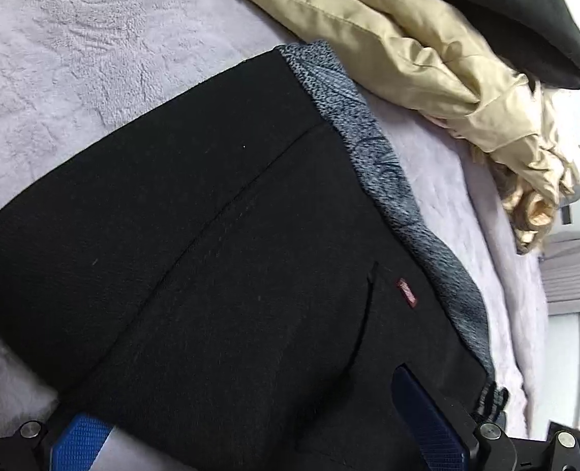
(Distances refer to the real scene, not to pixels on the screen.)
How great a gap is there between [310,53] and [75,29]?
10.6cm

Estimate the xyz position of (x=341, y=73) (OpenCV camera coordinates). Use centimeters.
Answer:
(2.9, -8.6, 15.0)

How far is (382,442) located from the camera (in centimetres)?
14.0

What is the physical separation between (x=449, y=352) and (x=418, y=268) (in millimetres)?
81

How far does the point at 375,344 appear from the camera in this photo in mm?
144

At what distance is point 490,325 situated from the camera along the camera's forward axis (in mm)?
339

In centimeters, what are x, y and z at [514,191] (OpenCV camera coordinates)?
(38.4, -8.6, 43.5)

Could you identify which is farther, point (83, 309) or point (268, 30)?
point (268, 30)

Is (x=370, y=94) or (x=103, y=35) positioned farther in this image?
(x=370, y=94)

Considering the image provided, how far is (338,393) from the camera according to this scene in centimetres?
12.3

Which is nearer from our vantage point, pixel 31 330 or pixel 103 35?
pixel 31 330

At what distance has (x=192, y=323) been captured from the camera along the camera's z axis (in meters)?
0.09

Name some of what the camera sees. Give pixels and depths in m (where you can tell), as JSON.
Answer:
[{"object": "pants", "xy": [232, 282], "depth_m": 0.096}, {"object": "crumpled beige garment", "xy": [434, 67], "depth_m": 0.162}, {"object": "lilac fleece blanket", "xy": [2, 77]}]

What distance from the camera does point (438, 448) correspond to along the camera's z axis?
0.07 metres

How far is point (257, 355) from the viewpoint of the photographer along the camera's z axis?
3.87 inches

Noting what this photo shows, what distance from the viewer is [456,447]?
0.06 meters

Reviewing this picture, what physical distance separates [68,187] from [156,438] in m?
0.07

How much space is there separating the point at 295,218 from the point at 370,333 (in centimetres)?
6.8
